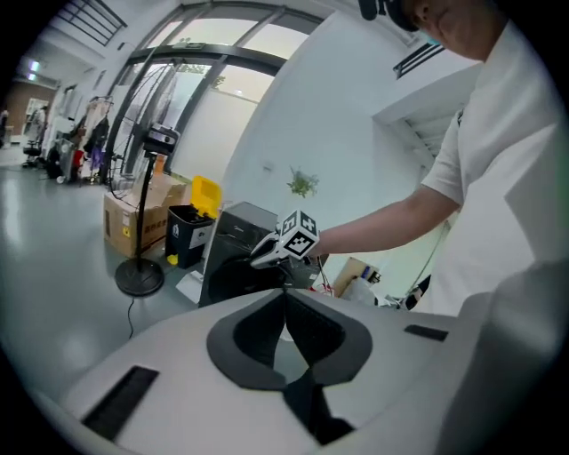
Q: Judging by depth only, is the spot at pixel (207, 201) nearer to the viewer than the machine at pixel (234, 259)? Yes or no? (Use "n/a" if it's out of view.)
A: no
